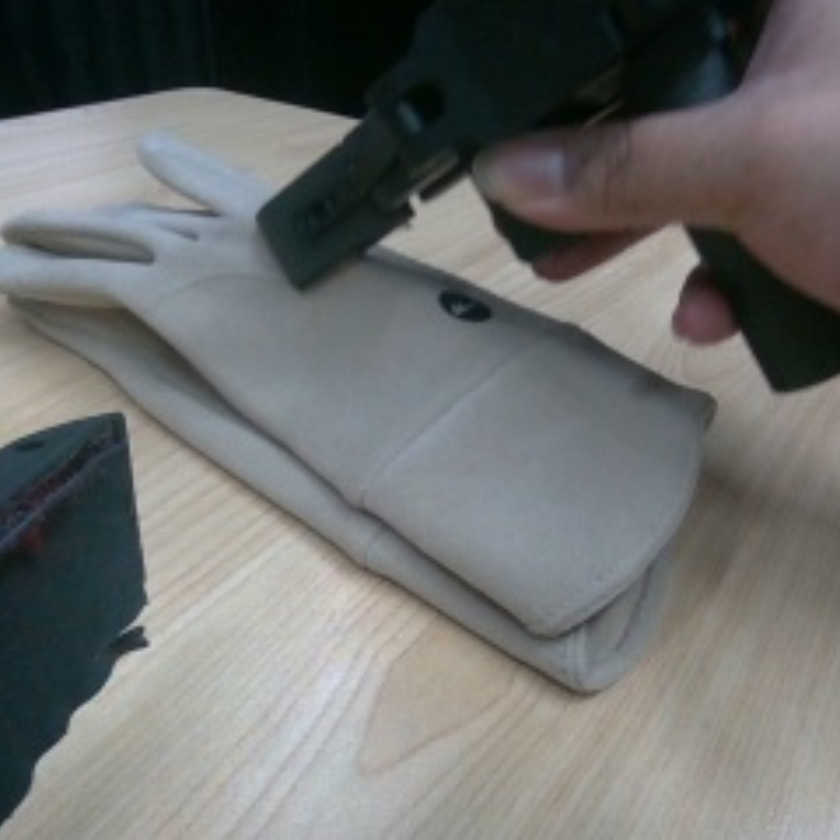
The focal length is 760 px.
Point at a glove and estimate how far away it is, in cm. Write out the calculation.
Location: (397, 404)
Endpoints: (281, 507), (422, 265)
Span in the image = sqrt((422 - 281)^2 + (507 - 265)^2) = 280 px
Real span ≈ 7.3 cm
Distance = focal length * real span / span in the image = 760 * 7.3 / 280 = 19.8 cm
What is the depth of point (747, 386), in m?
0.259
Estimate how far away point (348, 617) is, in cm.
16.8
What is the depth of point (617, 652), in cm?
15.9
